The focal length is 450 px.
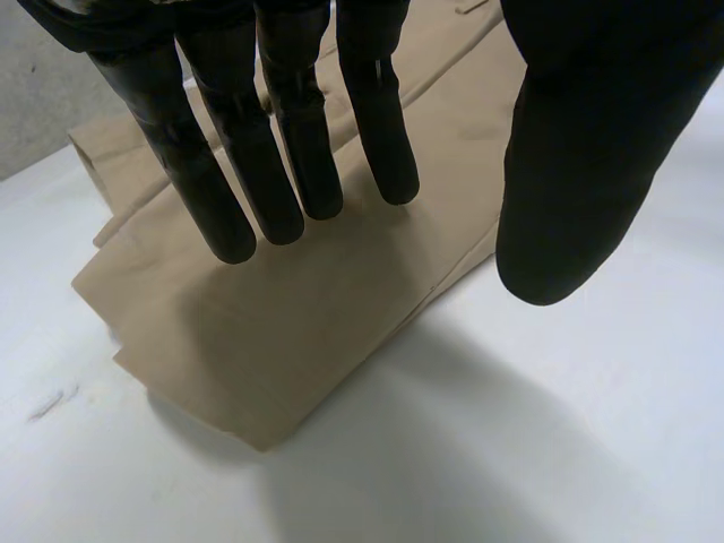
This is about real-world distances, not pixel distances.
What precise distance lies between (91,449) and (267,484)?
0.089 m

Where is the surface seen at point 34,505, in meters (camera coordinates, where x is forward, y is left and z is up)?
(0.180, 0.134, -0.094)

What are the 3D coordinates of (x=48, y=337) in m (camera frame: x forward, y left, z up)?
(0.266, 0.190, -0.038)

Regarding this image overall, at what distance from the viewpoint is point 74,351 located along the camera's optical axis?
0.247 m

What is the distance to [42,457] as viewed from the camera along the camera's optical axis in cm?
19.6

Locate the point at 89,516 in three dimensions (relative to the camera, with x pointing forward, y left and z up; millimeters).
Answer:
(170, 105, -93)

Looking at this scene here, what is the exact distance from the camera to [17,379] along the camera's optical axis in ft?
0.802

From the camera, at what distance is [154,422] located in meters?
0.191

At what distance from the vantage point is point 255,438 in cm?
17.2

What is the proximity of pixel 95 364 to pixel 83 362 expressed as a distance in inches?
0.45

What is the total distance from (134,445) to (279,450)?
6.7cm

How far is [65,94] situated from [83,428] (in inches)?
24.19

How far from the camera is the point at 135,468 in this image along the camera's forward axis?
0.178 metres

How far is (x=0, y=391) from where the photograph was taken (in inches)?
9.47

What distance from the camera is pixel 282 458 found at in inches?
6.54

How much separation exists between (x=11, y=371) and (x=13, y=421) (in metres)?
0.046

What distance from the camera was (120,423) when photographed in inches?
7.73

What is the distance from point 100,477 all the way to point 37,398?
78mm
